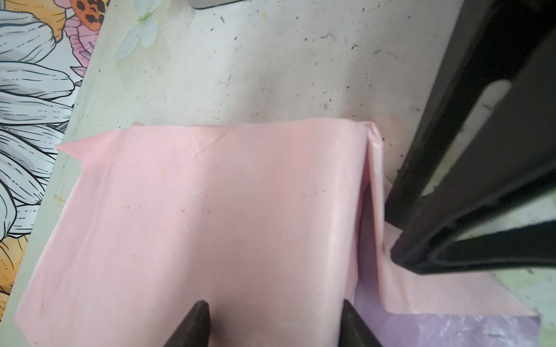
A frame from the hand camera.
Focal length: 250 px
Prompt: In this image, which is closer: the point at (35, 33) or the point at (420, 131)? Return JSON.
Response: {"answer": "point at (420, 131)"}

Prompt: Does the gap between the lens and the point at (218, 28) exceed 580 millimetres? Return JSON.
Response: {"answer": false}

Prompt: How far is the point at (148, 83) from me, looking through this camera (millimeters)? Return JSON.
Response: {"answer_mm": 284}

